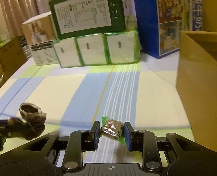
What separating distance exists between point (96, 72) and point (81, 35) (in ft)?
0.370

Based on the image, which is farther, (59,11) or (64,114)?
(59,11)

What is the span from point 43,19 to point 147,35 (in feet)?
1.089

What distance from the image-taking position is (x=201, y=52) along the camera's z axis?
0.142 meters

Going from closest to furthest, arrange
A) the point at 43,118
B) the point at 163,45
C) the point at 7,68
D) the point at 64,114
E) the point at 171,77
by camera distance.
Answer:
the point at 43,118, the point at 64,114, the point at 171,77, the point at 163,45, the point at 7,68

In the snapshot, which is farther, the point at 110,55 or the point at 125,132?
the point at 110,55

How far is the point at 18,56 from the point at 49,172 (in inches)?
55.24

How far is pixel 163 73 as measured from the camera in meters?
0.332

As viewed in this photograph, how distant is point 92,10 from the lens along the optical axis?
0.318 meters

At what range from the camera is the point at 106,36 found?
13.88 inches

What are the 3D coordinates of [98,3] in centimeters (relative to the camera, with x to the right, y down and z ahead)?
(-2.5, -21.3, 30.3)

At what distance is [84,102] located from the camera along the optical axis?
0.975 ft

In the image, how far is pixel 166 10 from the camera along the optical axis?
0.318 meters

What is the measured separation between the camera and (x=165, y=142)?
3.24 inches

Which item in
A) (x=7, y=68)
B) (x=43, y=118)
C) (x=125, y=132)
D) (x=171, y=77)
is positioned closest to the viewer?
(x=125, y=132)

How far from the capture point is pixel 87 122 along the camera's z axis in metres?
0.252

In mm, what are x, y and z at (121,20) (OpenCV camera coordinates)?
(32, -173, 326)

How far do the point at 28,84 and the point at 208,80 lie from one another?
18.56 inches

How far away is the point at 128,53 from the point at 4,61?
1.083m

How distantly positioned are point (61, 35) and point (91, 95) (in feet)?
0.685

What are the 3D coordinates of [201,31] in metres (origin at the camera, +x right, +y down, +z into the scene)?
(0.167, -0.104, 0.196)

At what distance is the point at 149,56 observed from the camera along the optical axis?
41.2cm

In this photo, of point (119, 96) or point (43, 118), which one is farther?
point (119, 96)
